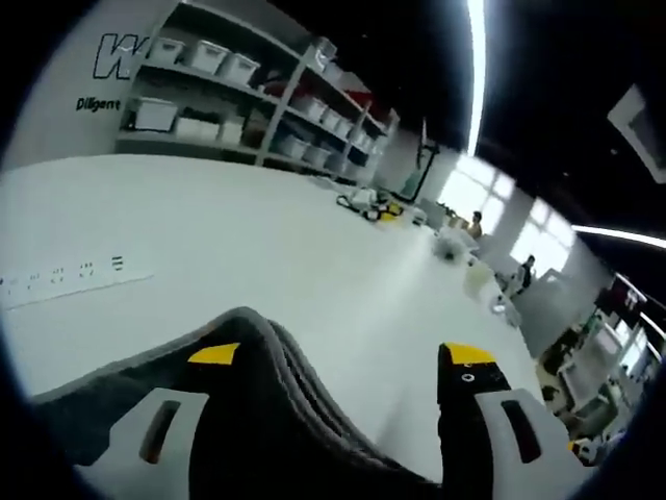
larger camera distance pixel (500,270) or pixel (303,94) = pixel (500,270)
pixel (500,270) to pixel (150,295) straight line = 5.77 meters
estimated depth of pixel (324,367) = 0.17 meters
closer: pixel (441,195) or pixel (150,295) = pixel (150,295)
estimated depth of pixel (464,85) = 2.17 meters
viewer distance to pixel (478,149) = 4.20 meters
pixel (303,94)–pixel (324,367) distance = 3.30 meters
